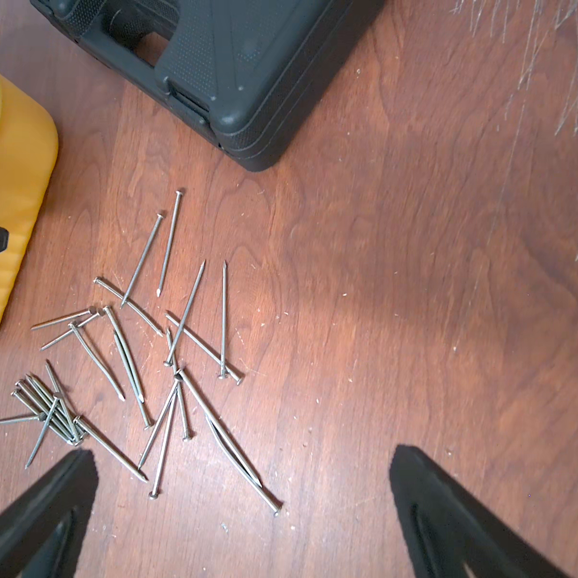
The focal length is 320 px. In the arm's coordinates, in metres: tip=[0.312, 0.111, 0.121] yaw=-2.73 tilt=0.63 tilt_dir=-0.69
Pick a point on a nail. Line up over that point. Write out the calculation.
Nail: pixel (160, 213)
Where the gripper would land: (304, 388)
Gap right in the picture ≈ -0.107 m
Gap up in the picture ≈ 0.113 m
Picture right, in the arm's axes = (cos(yaw), sin(yaw)) = (cos(-2.73), sin(-2.73)) = (-0.916, -0.400)
Picture up, in the arm's axes = (-sin(yaw), cos(yaw)) = (0.400, -0.916)
Move = gap right × picture right + gap up × picture up = -0.107 × (-0.916, -0.400) + 0.113 × (0.400, -0.916) = (0.143, -0.061) m
New position = tip + move = (0.312, 0.111) + (0.143, -0.061) = (0.455, 0.050) m
Distance to move = √(0.143² + (-0.061)²) = 0.155 m
Lined up before moving (within 0.02 m)? 0.155 ≥ 0.02, so no
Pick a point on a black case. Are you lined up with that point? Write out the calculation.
Black case: pixel (253, 57)
Where the gripper would land: (304, 388)
Gap right in the picture ≈ -0.013 m
Gap up in the picture ≈ 0.161 m
Picture right, in the arm's axes = (cos(yaw), sin(yaw)) = (cos(-2.73), sin(-2.73)) = (-0.916, -0.400)
Picture up, in the arm's axes = (-sin(yaw), cos(yaw)) = (0.400, -0.916)
Move = gap right × picture right + gap up × picture up = -0.013 × (-0.916, -0.400) + 0.161 × (0.400, -0.916) = (0.076, -0.142) m
New position = tip + move = (0.312, 0.111) + (0.076, -0.142) = (0.388, -0.031) m
Distance to move = √(0.076² + (-0.142)²) = 0.161 m
Lined up (within 0.02 m)? 0.161 ≥ 0.02, so no
